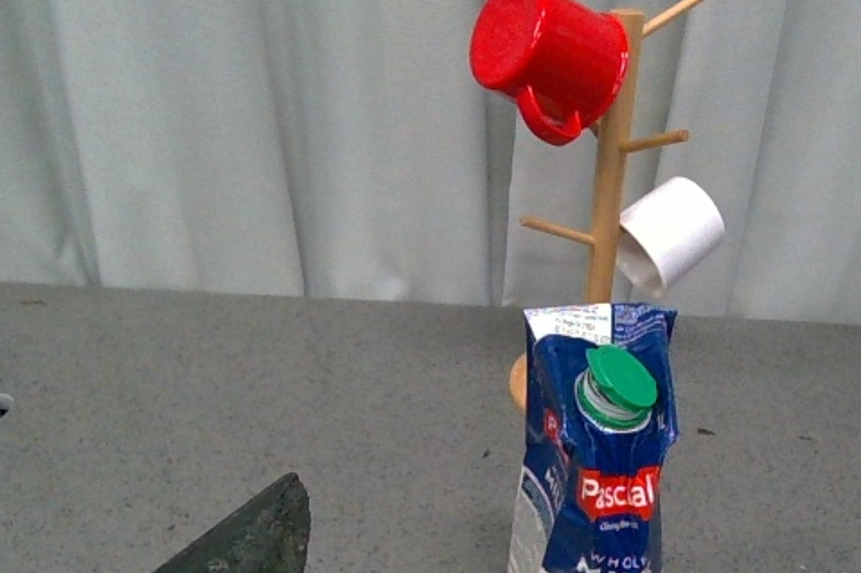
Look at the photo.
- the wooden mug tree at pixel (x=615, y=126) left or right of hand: Right.
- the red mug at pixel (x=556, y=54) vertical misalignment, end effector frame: 2.0 cm up.
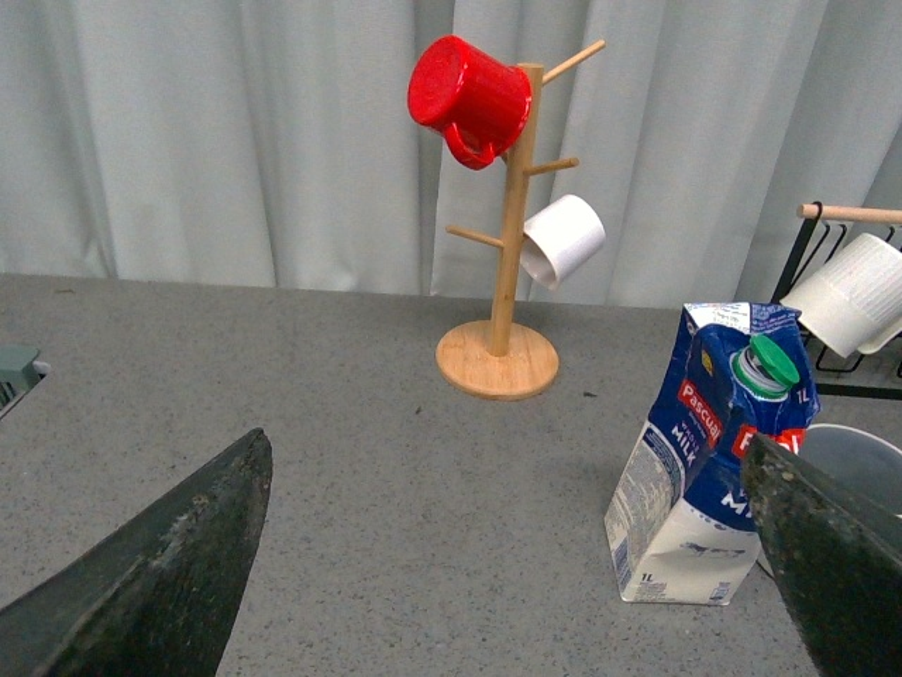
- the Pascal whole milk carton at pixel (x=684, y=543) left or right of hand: Right.
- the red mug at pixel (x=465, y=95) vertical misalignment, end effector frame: 2.3 cm up.
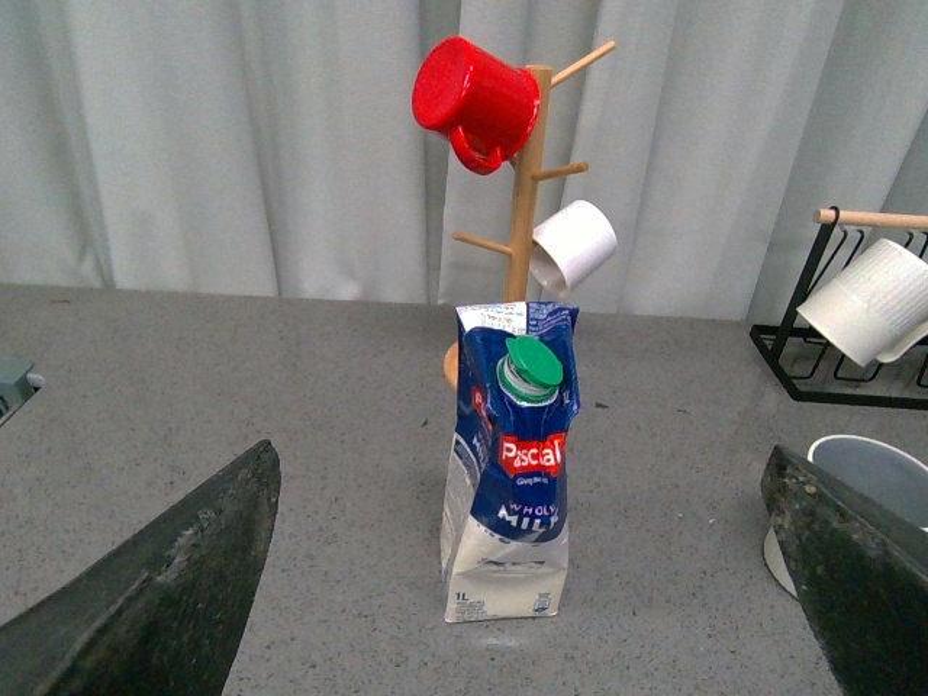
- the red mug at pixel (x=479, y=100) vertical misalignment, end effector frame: 2.1 cm up.
